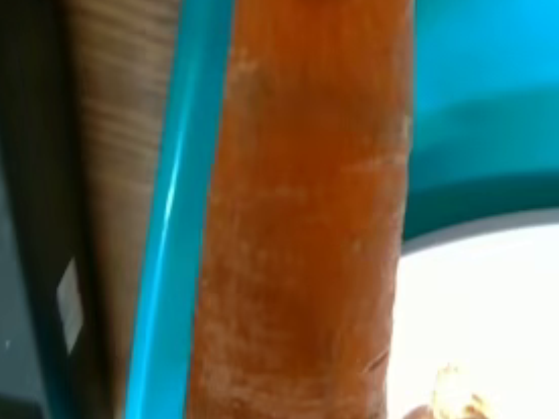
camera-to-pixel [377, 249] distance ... 74 millimeters.
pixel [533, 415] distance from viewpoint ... 160 millimeters.
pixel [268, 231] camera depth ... 71 millimeters.
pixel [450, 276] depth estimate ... 146 millimeters.
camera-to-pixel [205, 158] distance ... 147 millimeters.
